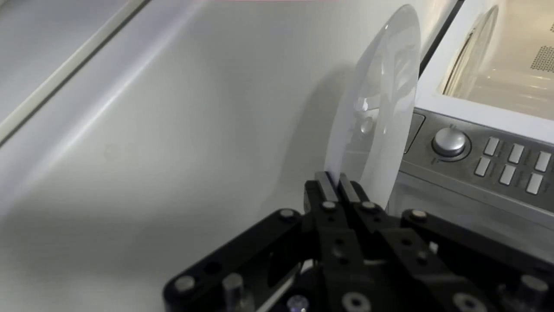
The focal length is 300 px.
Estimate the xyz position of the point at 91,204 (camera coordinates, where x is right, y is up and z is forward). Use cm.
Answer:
(-7.4, -2.0, 12.1)

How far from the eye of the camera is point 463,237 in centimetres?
10.6

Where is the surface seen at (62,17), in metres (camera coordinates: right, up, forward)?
(-0.131, 0.087, 0.186)

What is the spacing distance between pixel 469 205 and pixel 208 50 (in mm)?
330

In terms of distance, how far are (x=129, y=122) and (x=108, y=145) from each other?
0.040 ft

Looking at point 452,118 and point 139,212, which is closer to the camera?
point 139,212

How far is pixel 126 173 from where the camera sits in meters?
0.128

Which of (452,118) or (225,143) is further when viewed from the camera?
(452,118)

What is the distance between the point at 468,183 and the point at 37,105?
1.177 feet

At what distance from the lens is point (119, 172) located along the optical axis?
0.411 ft

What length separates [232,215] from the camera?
0.657 feet

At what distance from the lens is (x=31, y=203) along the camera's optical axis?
104 mm

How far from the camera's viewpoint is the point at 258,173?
0.206 meters

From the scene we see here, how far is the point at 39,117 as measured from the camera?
119mm

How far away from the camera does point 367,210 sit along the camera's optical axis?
0.125 meters

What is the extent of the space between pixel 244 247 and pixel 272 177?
124 millimetres

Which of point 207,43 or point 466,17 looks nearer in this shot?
point 207,43
